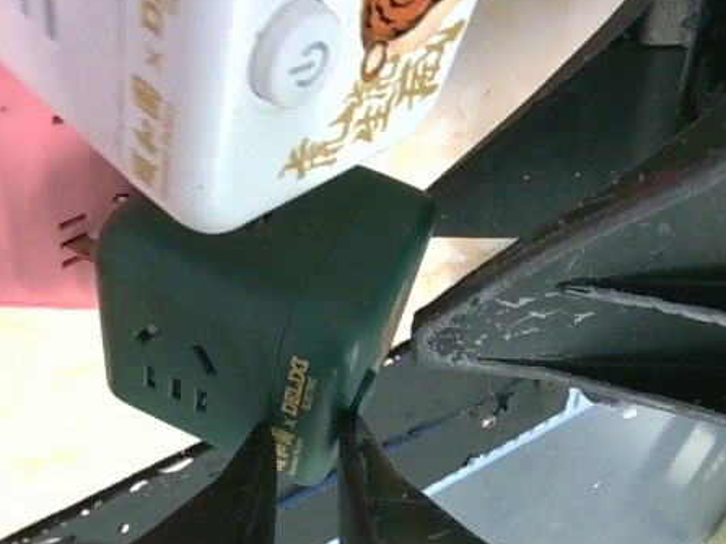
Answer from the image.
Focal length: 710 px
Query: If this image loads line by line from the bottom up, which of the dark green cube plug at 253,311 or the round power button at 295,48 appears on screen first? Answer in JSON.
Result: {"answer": "the dark green cube plug"}
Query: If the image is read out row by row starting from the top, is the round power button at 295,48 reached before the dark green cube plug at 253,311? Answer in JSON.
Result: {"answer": "yes"}
